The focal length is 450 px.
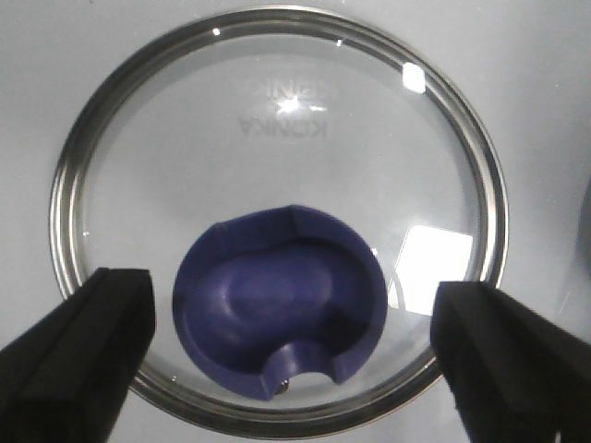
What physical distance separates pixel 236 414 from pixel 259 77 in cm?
14.3

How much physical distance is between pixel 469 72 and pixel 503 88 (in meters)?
0.01

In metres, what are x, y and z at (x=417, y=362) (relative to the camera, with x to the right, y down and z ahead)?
(0.052, 0.069, 0.195)

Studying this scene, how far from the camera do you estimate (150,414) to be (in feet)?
0.67

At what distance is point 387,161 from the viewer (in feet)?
0.58

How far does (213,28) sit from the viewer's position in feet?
0.54

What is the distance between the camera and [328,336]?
137 mm

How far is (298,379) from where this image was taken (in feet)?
0.66

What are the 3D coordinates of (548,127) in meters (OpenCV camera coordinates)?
(0.097, -0.028, 0.175)

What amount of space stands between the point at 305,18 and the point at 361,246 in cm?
8.8

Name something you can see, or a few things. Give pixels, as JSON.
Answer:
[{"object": "clear glass lid", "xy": [278, 138]}]

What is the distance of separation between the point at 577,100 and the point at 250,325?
146 mm

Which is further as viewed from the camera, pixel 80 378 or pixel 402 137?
pixel 402 137

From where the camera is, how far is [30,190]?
0.18 m

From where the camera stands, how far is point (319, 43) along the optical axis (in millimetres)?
166

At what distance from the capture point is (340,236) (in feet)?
0.41

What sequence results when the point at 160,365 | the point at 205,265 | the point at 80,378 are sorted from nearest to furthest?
1. the point at 80,378
2. the point at 205,265
3. the point at 160,365

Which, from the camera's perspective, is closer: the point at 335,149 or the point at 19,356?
the point at 19,356
